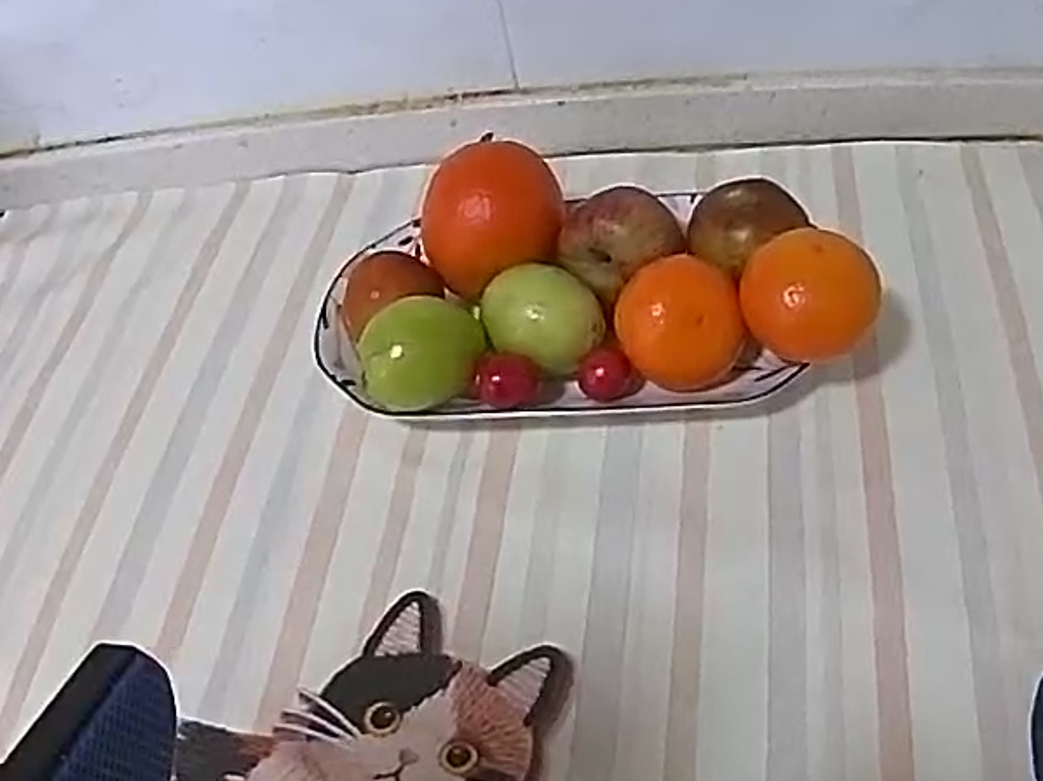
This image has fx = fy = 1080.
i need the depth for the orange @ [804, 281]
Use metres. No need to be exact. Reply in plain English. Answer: In this image, the depth of the orange @ [804, 281] is roughly 0.48 m.
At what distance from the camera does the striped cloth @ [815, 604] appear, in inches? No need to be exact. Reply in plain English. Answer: Relative to the camera, the striped cloth @ [815, 604] sits at a depth of 18 in.
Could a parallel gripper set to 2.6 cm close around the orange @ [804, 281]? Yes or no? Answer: no
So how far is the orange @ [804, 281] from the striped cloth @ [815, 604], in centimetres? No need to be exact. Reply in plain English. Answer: The segment joining the orange @ [804, 281] and the striped cloth @ [815, 604] has a length of 14 cm.
